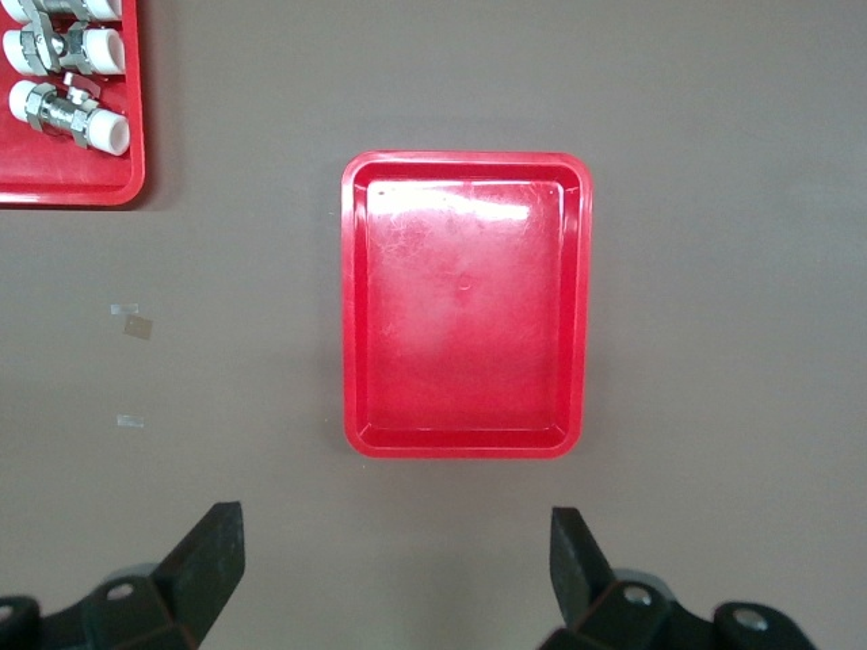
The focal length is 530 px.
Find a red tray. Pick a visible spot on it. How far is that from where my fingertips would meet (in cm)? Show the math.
Where the fingertips would meet: pixel (402, 517), depth ≈ 16.4 cm
Red tray: pixel (465, 305), depth ≈ 59.2 cm
Forward = object depth − fingertip depth = 59.2 − 16.4 = 42.8 cm
Right of the fingertips ≈ 4.3 cm
Down from the fingertips ≈ -8.4 cm
Straight-line distance = √(forward² + right² + down²) = √(42.8² + 4.3² + (-8.4)²) = 43.8 cm
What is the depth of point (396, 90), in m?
0.56
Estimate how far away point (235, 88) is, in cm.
55.9
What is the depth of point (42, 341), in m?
0.59
